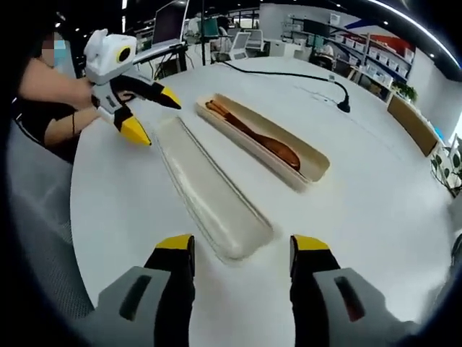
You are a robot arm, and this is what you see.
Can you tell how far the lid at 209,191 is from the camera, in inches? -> 6.3
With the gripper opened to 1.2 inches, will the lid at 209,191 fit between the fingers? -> no
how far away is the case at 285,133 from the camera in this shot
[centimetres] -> 19.1
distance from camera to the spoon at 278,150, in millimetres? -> 178
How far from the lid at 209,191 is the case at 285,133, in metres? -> 0.121
